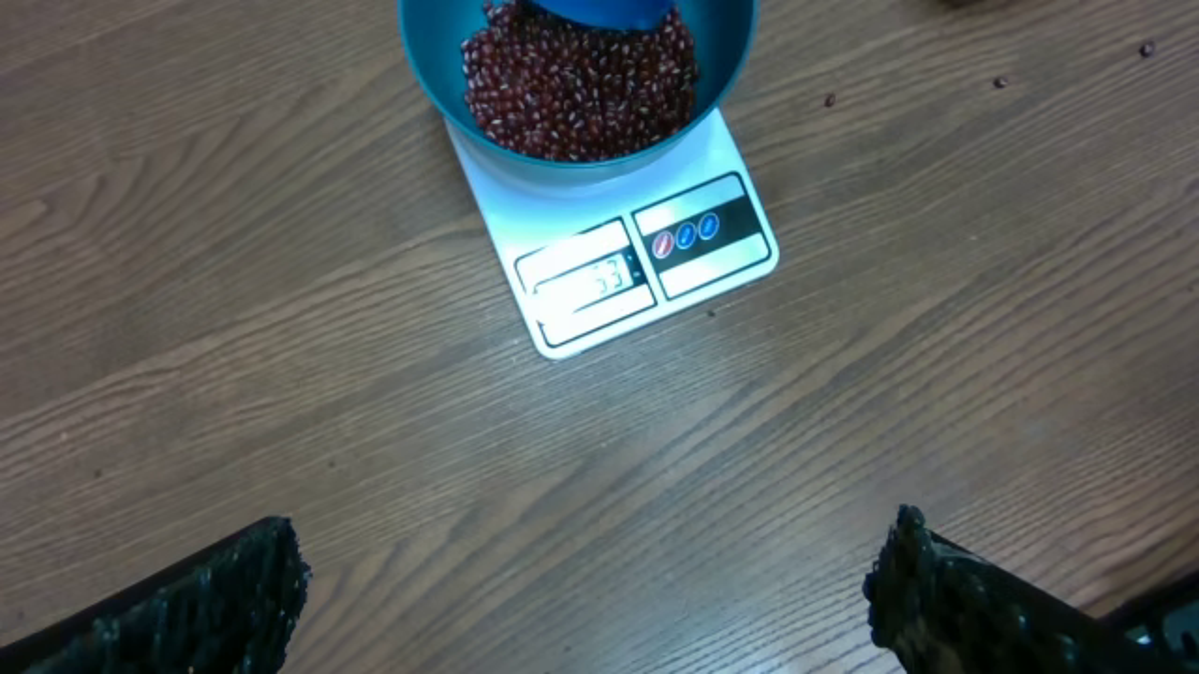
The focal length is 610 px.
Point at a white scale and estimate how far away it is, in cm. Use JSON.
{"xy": [626, 246], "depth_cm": 35.3}
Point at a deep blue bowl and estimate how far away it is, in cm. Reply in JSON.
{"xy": [426, 29], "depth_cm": 29.6}
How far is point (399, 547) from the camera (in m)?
0.35
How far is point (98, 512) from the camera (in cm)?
35.2
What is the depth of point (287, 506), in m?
0.35
